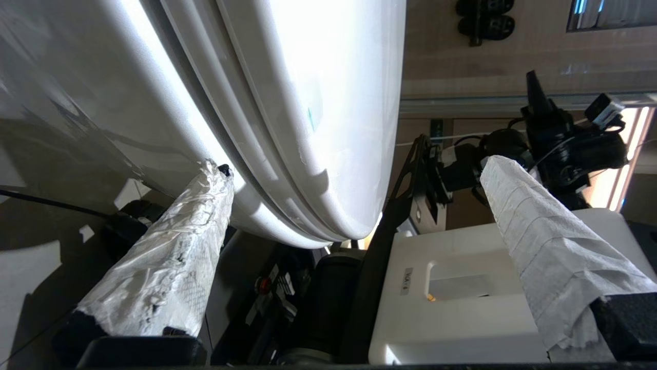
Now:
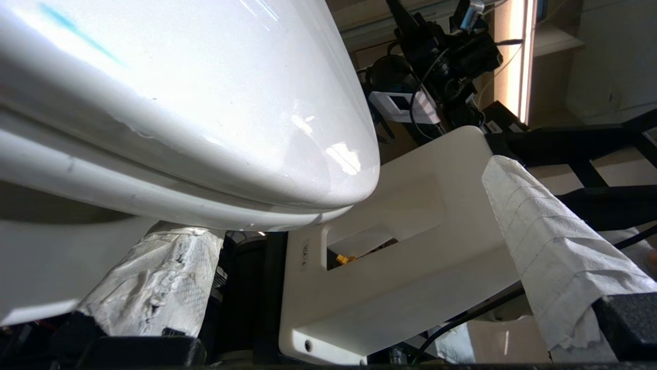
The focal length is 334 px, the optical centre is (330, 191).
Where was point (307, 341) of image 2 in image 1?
[394, 360]
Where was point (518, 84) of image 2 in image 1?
[610, 195]
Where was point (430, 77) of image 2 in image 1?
[548, 159]
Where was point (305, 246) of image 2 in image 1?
[408, 273]
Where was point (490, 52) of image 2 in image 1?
[616, 151]
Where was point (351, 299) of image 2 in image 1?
[455, 334]
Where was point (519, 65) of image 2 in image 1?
[614, 177]
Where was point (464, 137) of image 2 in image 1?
[600, 217]
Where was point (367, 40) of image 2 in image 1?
[470, 112]
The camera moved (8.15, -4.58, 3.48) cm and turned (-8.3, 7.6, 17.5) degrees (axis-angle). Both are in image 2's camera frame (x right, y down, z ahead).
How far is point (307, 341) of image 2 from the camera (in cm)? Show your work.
Match in image 1: (394, 360)
Lens distortion: small
Without the rotation = (394, 360) rotated by (8.3, -7.6, -17.5) degrees = (384, 282)
Shift in x = 384 - 307 = 77 px
Pixels from centre = 384 - 330 = 54 px
Depth = (focal length · move right - pixels from centre · move ahead) / shift = (334 · 8.15 - 54 · 3.48) / 77 = (2722.1 - 187.92) / 77 = 2534.18 / 77 = 32.9 cm
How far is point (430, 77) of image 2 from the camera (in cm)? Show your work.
Match in image 1: (548, 159)
Lens distortion: small
Without the rotation = (548, 159) rotated by (8.3, -7.6, -17.5) degrees = (471, 58)
Shift in x = 471 - 430 = 41 px
Pixels from centre = 471 - 330 = 141 px
Depth = (focal length · move right - pixels from centre · move ahead) / shift = (334 · 8.15 - 141 · 3.48) / 41 = (2722.1 - 490.68) / 41 = 2231.42 / 41 = 54.4 cm
